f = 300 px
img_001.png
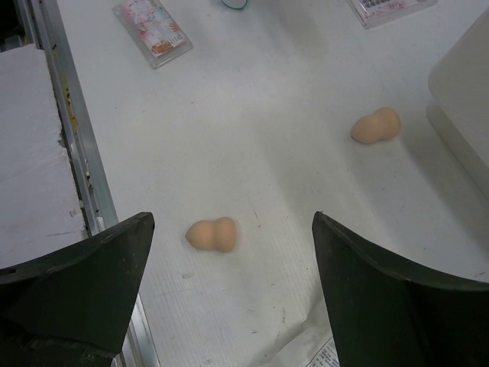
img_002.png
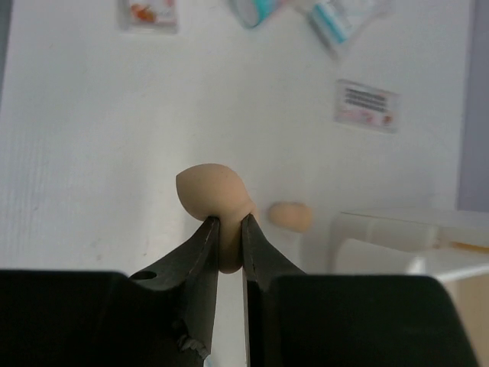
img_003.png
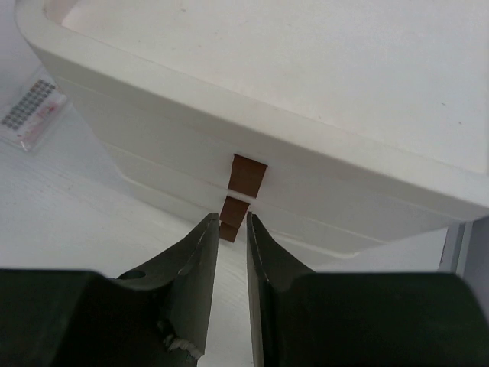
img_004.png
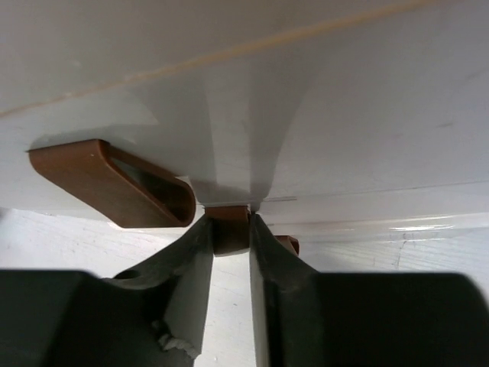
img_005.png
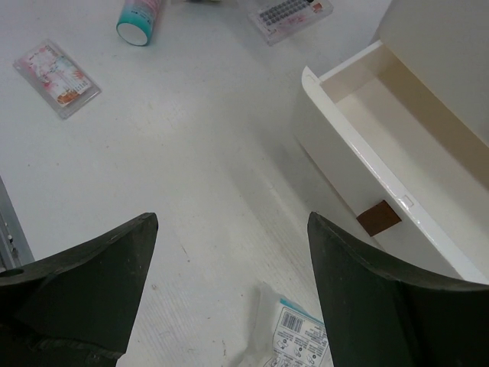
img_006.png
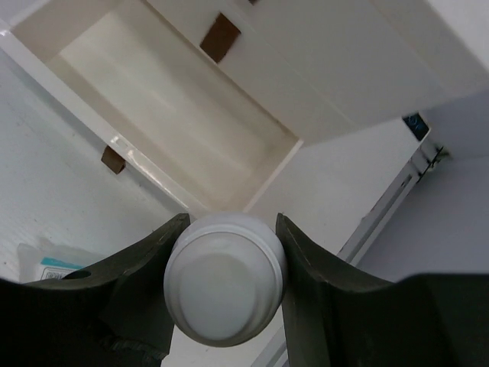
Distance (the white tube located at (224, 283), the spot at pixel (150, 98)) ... 28.4 centimetres
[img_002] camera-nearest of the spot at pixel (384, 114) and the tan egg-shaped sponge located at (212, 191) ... the tan egg-shaped sponge located at (212, 191)
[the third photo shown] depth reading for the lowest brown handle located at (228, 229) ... 30.6 centimetres
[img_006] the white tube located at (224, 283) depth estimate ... 9.2 centimetres
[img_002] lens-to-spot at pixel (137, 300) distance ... 4.3 centimetres
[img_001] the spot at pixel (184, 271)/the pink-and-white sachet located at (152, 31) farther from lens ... the pink-and-white sachet located at (152, 31)
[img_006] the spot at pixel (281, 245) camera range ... 11.0 centimetres
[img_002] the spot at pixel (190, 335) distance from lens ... 6.7 centimetres
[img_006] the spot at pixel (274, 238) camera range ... 10.7 centimetres
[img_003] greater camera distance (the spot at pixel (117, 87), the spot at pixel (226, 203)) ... the spot at pixel (226, 203)
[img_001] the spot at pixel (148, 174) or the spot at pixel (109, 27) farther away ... the spot at pixel (109, 27)
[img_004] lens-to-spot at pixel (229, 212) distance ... 15.0 centimetres
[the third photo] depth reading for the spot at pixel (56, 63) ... 14.4 centimetres
